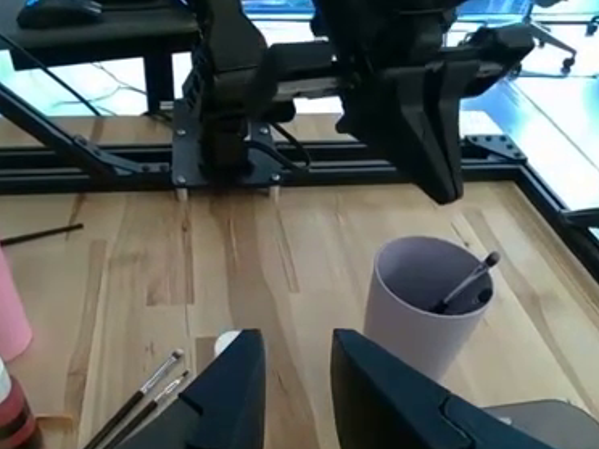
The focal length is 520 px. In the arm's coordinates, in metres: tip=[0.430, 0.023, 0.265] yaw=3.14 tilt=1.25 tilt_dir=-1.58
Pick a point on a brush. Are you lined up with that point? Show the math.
Brush: at (469, 282)
Going straight down, the gripper lands: below the image
Gap right in the image ~ 0.130 m
Gap up in the image ~ 0.181 m
Image right, in the arm's axes = (cos(yaw), sin(yaw)) = (cos(3.14), sin(3.14)) = (-1.000, 0.002)
Image up, in the arm's axes = (-sin(yaw), cos(yaw)) = (-0.002, -1.000)
Move = gap right * image right + gap up * image up = 0.130 * (-1.000, 0.002) + 0.181 * (-0.002, -1.000) = (-0.130, -0.181) m
Goal = tip + move = (0.430, 0.023) + (-0.130, -0.181) = (0.300, -0.158) m
Distance to move = sqrt((-0.130)**2 + (-0.181)**2) = 0.223 m
Lined up (within 0.02 m)? 0.223 >= 0.02, so no
